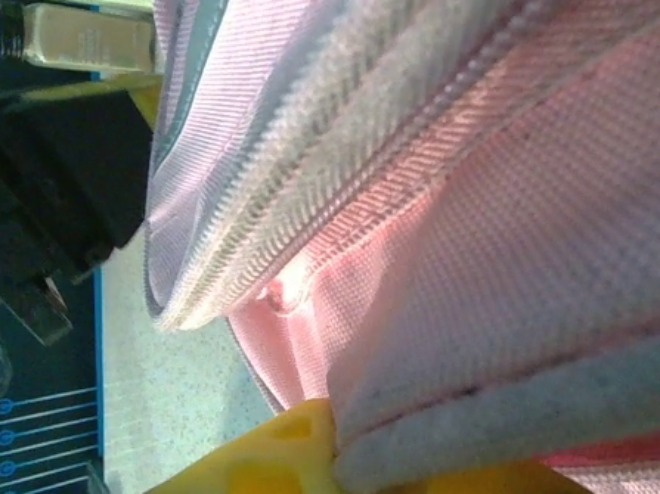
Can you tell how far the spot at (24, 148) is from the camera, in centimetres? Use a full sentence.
From the viewpoint of this photo, the spot at (24, 148) is 18.7 centimetres away.

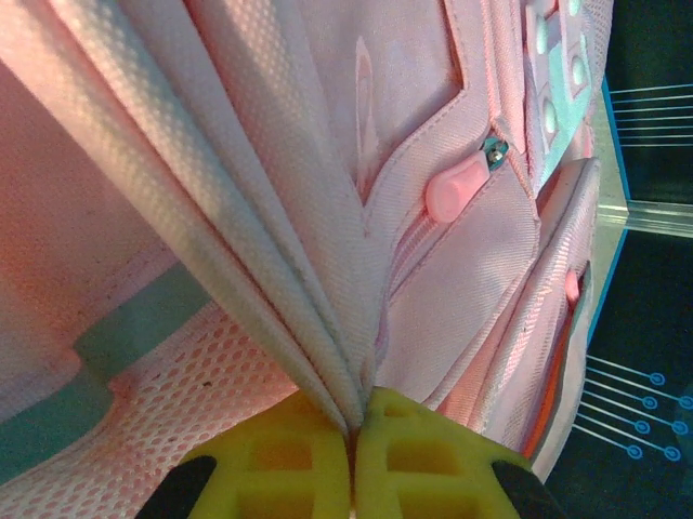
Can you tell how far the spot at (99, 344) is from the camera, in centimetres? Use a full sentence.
From the viewpoint of this photo, the spot at (99, 344) is 8.4 centimetres away.

